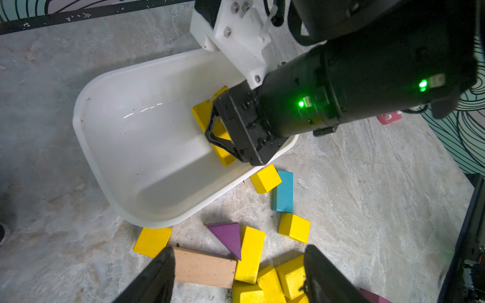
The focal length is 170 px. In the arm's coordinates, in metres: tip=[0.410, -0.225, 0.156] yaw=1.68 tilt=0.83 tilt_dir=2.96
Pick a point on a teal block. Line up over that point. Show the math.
Teal block: pixel (282, 204)
Going straight down, the gripper lands at: (210, 231)
Gap right in the picture ~ 0.107 m
Gap up in the picture ~ 0.031 m
Picture right, in the arm's axes = (cos(yaw), sin(yaw)) = (cos(1.68), sin(1.68)) = (-0.109, 0.994)
Picture up, in the arm's axes = (-sin(yaw), cos(yaw)) = (-0.994, -0.109)
Move = gap right * picture right + gap up * picture up = 0.107 * (-0.109, 0.994) + 0.031 * (-0.994, -0.109) = (-0.042, 0.103) m
New position = tip + move = (0.410, -0.225) + (-0.042, 0.103) = (0.368, -0.122) m
Length of the move = sqrt((-0.042)**2 + 0.103**2) = 0.111 m
Lined up already (within 0.02 m)? 0.111 >= 0.02, so no
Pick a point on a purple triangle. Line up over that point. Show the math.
Purple triangle: pixel (224, 230)
Going straight down, the gripper lands at: (210, 231)
Gap right in the picture ~ 0.017 m
Gap up in the picture ~ 0.000 m
Picture right, in the arm's axes = (cos(yaw), sin(yaw)) = (cos(1.68), sin(1.68)) = (-0.109, 0.994)
Picture up, in the arm's axes = (-sin(yaw), cos(yaw)) = (-0.994, -0.109)
Move = gap right * picture right + gap up * picture up = 0.017 * (-0.109, 0.994) + 0.000 * (-0.994, -0.109) = (-0.002, 0.017) m
New position = tip + move = (0.410, -0.225) + (-0.002, 0.017) = (0.408, -0.208) m
Length of the move = sqrt((-0.002)**2 + 0.017**2) = 0.017 m
Lined up already (within 0.02 m)? 0.017 < 0.02, so yes
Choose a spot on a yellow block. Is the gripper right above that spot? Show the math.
Yellow block: pixel (251, 236)
Going straight down, the gripper lands at: (210, 231)
Gap right in the picture ~ 0.057 m
Gap up in the picture ~ -0.008 m
Picture right, in the arm's axes = (cos(yaw), sin(yaw)) = (cos(1.68), sin(1.68)) = (-0.109, 0.994)
Picture up, in the arm's axes = (-sin(yaw), cos(yaw)) = (-0.994, -0.109)
Move = gap right * picture right + gap up * picture up = 0.057 * (-0.109, 0.994) + (-0.008) * (-0.994, -0.109) = (0.002, 0.058) m
New position = tip + move = (0.410, -0.225) + (0.002, 0.058) = (0.412, -0.167) m
Length of the move = sqrt(0.002**2 + 0.058**2) = 0.058 m
Lined up (within 0.02 m)? 0.058 >= 0.02, so no
